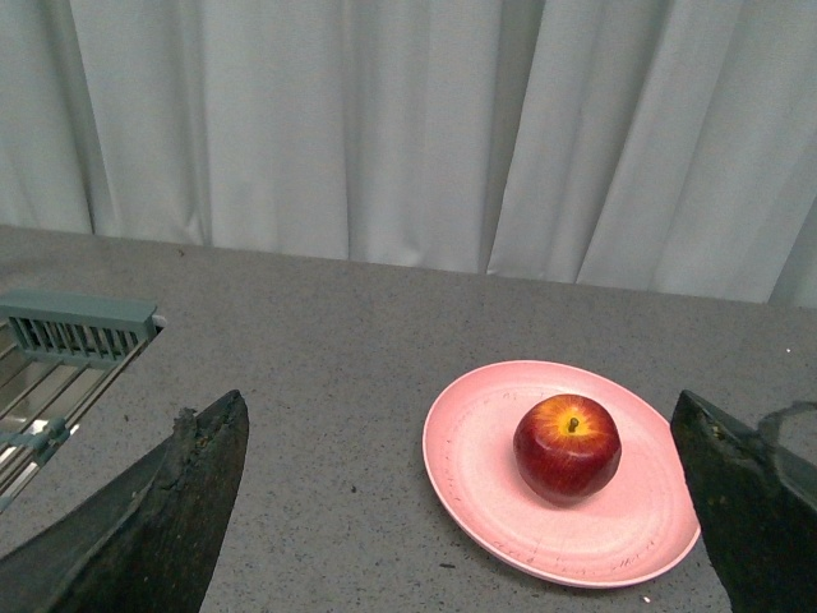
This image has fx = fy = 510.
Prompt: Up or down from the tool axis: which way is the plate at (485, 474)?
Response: Down.

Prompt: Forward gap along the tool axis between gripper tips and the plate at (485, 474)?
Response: 22.5 cm.

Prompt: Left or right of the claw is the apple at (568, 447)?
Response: Right.

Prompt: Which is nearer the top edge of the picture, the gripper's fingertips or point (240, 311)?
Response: Point (240, 311).

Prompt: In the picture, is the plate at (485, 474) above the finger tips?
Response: No.

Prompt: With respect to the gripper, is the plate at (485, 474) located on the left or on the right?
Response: Right.

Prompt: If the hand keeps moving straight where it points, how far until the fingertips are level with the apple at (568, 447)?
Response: 19.5 cm.

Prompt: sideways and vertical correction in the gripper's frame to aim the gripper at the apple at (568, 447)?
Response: Right by 10.8 cm / down by 20.5 cm.

